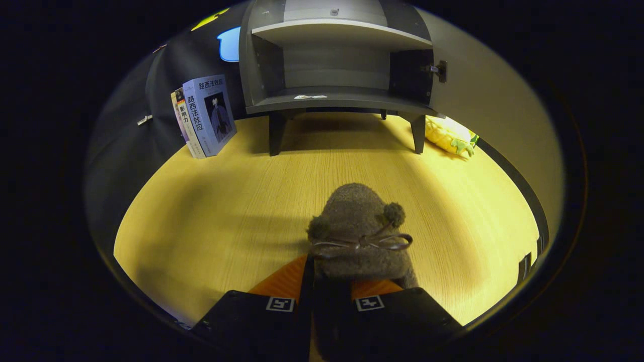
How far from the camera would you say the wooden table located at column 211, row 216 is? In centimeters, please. About 19.5 cm
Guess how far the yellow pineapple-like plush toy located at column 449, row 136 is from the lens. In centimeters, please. About 29.4 cm
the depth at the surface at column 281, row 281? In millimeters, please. About 87 mm
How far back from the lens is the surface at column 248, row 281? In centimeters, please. About 13.2 cm
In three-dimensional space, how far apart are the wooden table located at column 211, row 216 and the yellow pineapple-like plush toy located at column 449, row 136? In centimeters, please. About 50.8 cm
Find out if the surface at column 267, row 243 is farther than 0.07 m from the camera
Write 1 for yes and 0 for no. 1
